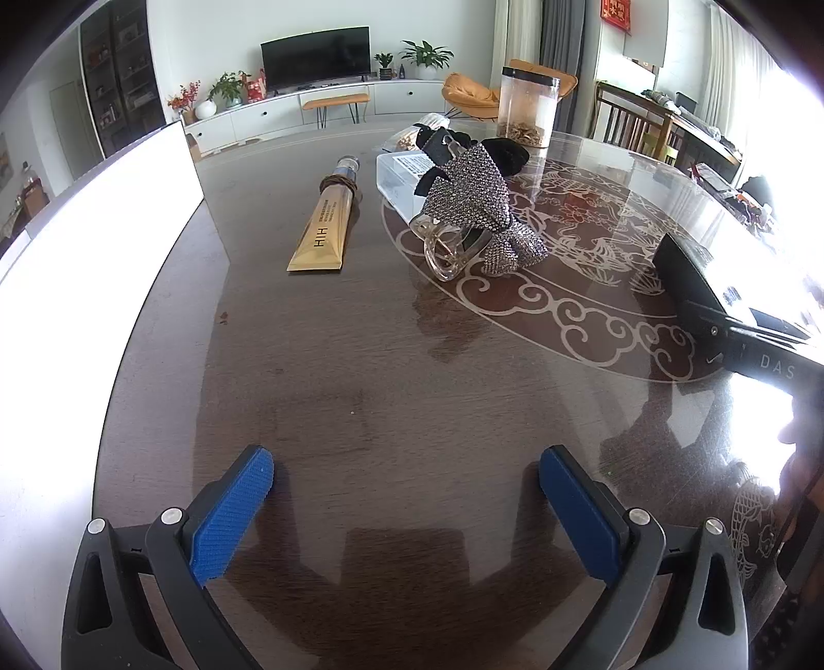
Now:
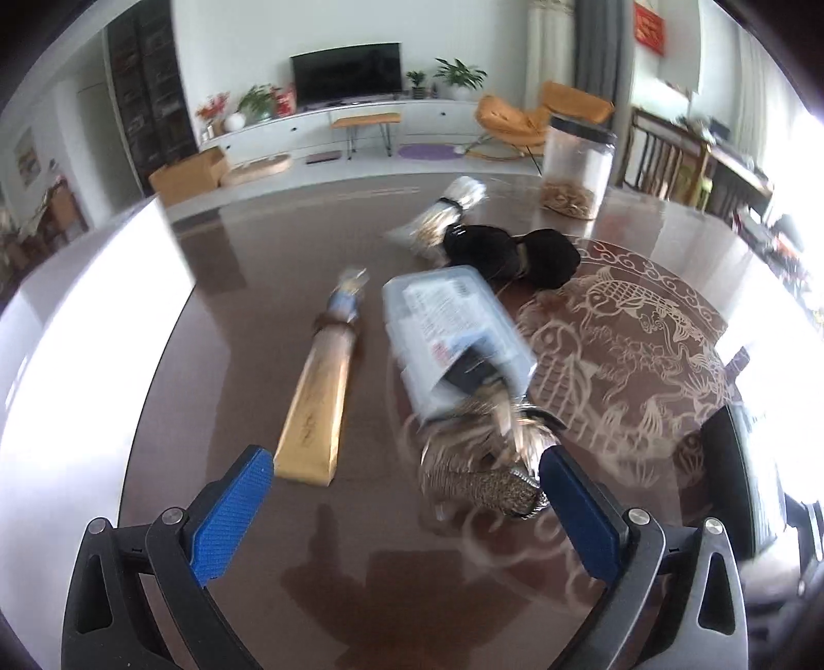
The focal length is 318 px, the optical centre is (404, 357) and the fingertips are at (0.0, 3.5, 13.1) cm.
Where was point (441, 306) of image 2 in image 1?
[421, 161]
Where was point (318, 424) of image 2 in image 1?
[328, 232]
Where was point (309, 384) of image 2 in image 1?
[320, 213]
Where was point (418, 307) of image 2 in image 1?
[405, 162]
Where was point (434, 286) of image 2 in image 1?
[415, 155]
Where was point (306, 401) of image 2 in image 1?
[319, 221]
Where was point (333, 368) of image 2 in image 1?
[340, 203]
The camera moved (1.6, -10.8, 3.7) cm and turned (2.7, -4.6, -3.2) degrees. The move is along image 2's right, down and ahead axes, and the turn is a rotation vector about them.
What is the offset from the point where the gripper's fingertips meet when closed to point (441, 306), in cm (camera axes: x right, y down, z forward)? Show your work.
Match in image 1: (421, 161)
Lens distortion: too large to triangulate
Estimated depth: about 17.6 cm
Right of the camera = (x - centre x) * depth / focal length = (441 - 404) * 17.6 / 318 = 2.0 cm
Down from the camera = (y - centre y) * depth / focal length = (306 - 357) * 17.6 / 318 = -2.8 cm
Offset = (right, down, depth) - fingertips = (2.0, -2.8, 17.6) - (0.0, 3.5, 13.1) = (2.0, -6.3, 4.5) cm
Between the fingers? no
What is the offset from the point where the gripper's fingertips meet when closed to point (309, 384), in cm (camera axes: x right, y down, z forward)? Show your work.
Match in image 1: (320, 213)
Lens distortion: too large to triangulate
Estimated depth: about 17.5 cm
Right of the camera: about -5.4 cm
Down from the camera: about 1.5 cm
Offset = (right, down, depth) - fingertips = (-5.4, 1.5, 17.5) - (0.0, 3.5, 13.1) = (-5.4, -2.0, 4.4) cm
Between the fingers? no
